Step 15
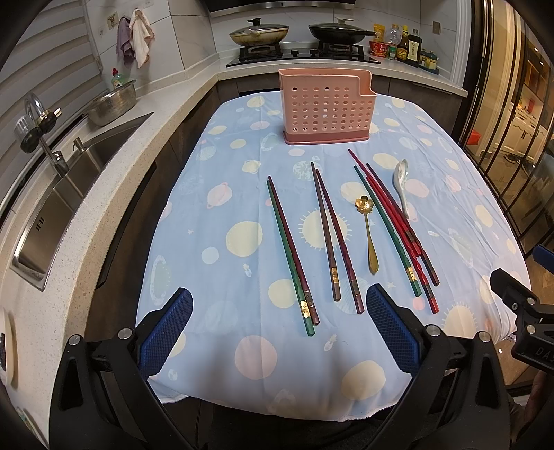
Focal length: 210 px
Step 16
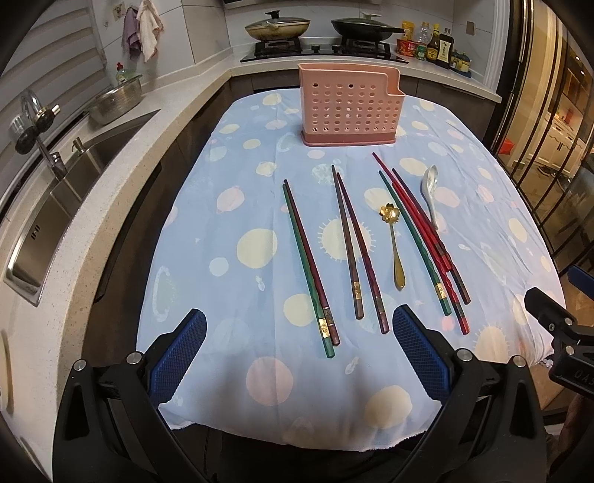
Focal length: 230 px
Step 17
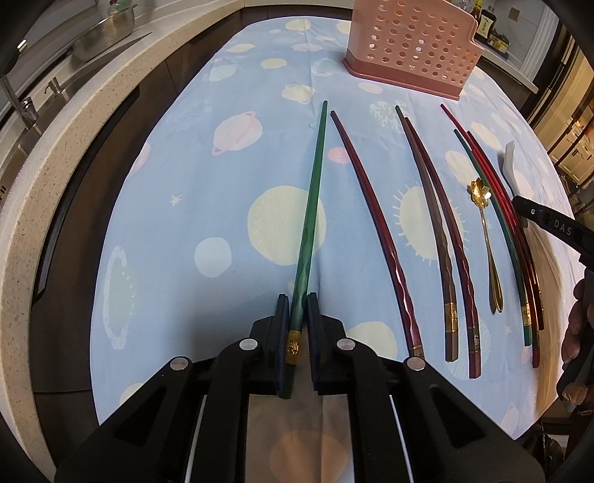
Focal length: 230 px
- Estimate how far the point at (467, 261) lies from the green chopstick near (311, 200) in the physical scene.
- Close to 13 centimetres.
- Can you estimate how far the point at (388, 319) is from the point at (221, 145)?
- Straight line: 18 centimetres.
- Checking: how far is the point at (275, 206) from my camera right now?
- Roughly 15 centimetres.
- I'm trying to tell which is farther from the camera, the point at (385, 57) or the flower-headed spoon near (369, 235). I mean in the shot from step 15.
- The point at (385, 57), it's more distant.
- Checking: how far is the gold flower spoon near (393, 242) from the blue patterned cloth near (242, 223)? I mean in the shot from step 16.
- 20 centimetres or so.
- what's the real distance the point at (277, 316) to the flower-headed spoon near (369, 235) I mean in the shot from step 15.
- The distance is about 16 centimetres.
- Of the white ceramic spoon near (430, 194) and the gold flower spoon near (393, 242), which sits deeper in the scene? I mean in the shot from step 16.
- The white ceramic spoon.
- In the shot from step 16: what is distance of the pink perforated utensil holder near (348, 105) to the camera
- Maybe 32 centimetres.
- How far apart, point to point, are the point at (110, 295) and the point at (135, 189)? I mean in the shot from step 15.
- Estimated: 20 centimetres.
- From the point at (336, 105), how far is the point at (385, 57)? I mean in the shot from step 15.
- That's roughly 116 centimetres.
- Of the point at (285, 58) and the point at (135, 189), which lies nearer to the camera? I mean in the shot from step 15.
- The point at (135, 189) is closer to the camera.
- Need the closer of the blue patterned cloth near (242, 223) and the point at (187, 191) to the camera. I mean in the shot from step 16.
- Looks like the blue patterned cloth near (242, 223).
